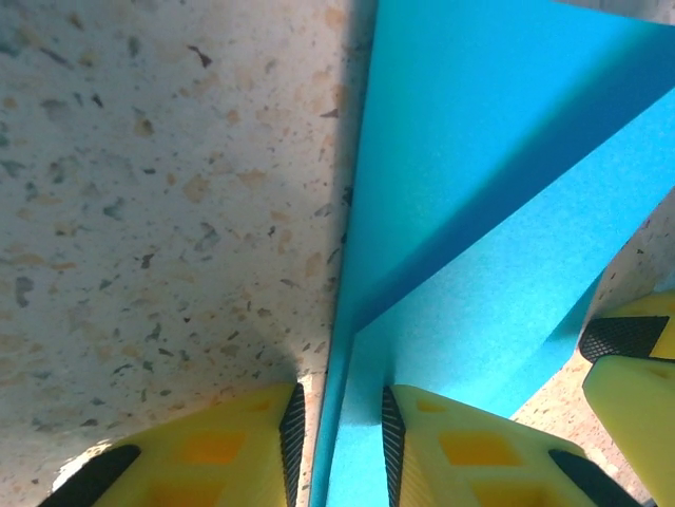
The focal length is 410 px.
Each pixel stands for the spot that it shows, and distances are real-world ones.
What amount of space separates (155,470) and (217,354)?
2.6cm

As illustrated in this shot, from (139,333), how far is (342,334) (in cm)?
4.0

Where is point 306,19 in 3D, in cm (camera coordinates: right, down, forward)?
(-0.5, -3.5, 6.0)

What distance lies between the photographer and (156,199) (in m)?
0.063

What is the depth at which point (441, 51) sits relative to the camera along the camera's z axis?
0.069 m

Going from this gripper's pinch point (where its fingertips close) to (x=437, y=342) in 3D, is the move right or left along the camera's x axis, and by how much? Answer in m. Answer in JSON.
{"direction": "right", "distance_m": 0.024}

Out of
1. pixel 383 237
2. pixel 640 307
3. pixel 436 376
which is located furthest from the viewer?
pixel 640 307

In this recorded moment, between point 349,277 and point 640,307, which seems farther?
point 640,307

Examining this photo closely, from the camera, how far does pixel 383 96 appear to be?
69 millimetres

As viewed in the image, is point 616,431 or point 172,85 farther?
point 616,431

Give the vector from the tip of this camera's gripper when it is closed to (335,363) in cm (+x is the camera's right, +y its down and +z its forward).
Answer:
(-0.2, -0.9, 0.0)

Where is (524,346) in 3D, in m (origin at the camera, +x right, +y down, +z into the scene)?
(0.057, 0.028, 0.124)

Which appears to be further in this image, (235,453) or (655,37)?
(655,37)

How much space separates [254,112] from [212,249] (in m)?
0.024

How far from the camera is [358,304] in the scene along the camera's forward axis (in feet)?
0.288

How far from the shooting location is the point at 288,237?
0.247 feet

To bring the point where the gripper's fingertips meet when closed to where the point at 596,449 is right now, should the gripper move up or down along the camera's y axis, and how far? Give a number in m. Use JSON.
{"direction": "down", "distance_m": 0.061}

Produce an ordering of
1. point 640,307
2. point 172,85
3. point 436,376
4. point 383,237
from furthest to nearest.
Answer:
1. point 640,307
2. point 436,376
3. point 383,237
4. point 172,85

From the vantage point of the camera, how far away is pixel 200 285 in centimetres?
7.2

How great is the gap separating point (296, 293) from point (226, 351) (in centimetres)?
1.8

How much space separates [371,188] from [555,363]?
0.104m

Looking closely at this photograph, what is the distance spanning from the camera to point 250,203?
2.73 inches

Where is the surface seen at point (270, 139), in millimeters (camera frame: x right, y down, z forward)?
(-11, -18, 66)

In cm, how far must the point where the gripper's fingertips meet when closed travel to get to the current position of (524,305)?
5.9

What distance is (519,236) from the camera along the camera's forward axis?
10.1cm

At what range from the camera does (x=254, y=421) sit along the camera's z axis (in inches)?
2.76
